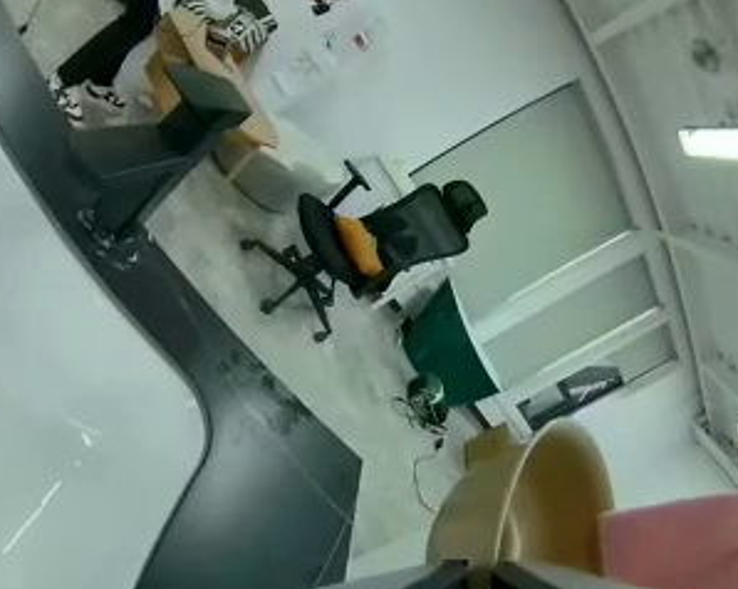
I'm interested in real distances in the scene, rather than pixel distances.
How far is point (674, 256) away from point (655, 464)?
2.879 meters

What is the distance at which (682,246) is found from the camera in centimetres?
260.7

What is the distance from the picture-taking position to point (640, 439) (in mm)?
3695

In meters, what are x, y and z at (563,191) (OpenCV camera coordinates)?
(1.732, -1.029, 3.185)

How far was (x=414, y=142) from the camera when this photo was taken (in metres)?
3.171

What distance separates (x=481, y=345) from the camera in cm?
364.0

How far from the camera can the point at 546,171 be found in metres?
3.155

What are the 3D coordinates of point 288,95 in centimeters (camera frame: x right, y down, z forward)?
(-64.1, -148.5, 282.4)

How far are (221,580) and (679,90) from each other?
131.93 inches

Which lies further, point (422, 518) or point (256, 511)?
point (422, 518)

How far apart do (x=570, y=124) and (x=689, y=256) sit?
1706 millimetres

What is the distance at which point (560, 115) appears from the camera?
2.991 m

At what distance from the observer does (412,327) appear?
127.59 inches

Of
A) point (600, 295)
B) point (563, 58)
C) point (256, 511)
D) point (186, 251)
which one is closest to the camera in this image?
point (256, 511)

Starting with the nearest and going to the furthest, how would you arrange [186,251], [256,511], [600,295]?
[256,511], [186,251], [600,295]

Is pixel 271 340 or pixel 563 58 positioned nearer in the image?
pixel 271 340

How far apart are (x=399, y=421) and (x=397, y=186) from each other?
167.7cm

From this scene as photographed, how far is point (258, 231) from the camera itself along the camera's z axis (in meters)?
2.327

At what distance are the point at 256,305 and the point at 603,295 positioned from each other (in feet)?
10.703

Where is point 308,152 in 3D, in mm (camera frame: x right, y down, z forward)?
(-427, -960, 2618)

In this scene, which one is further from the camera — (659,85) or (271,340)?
(659,85)

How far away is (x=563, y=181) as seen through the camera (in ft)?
10.375

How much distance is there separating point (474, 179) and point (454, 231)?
1.430 meters
